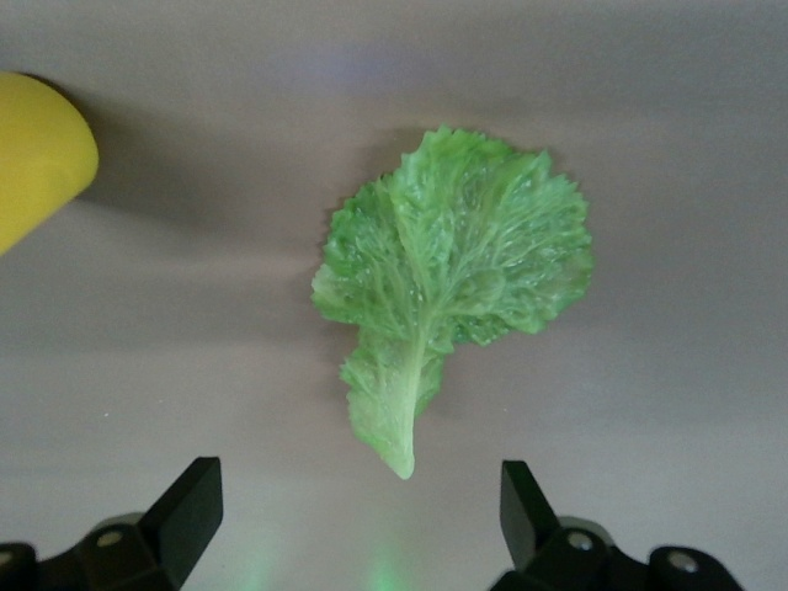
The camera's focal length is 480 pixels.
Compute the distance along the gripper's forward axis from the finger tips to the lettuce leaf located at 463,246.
43 millimetres
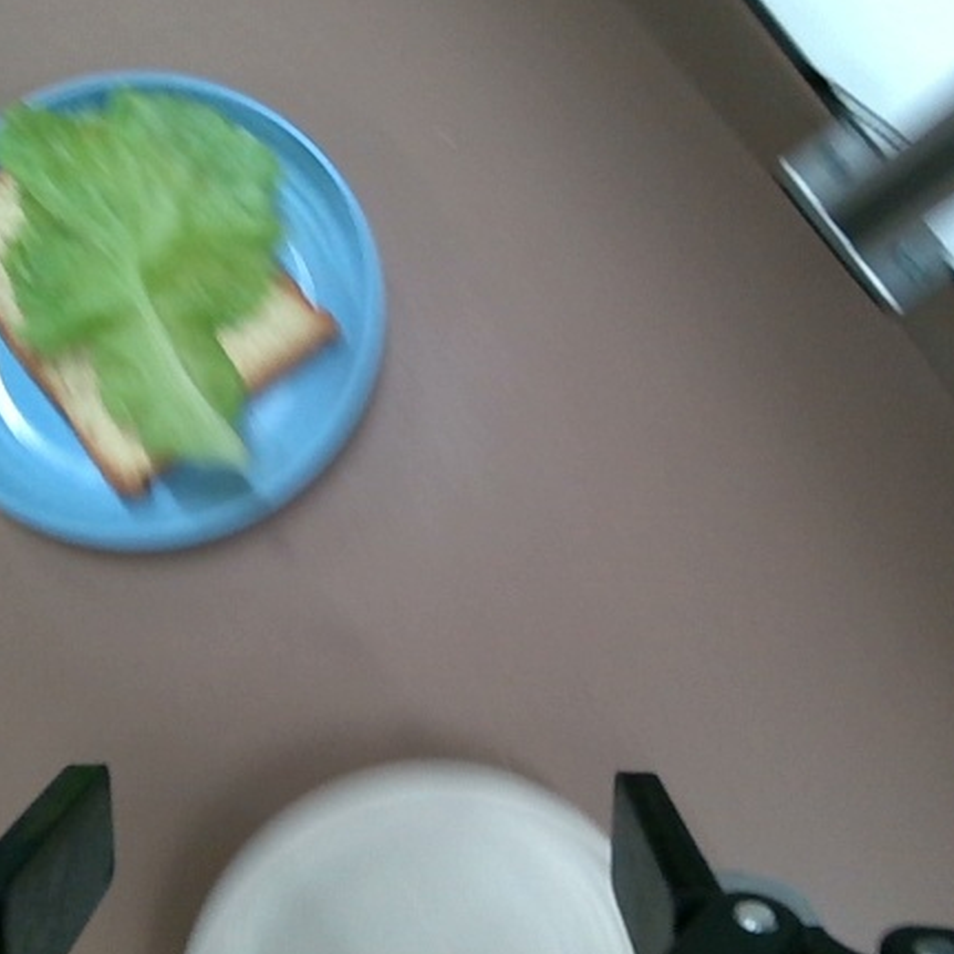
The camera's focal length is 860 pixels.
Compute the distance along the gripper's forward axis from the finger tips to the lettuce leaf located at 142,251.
171 millimetres
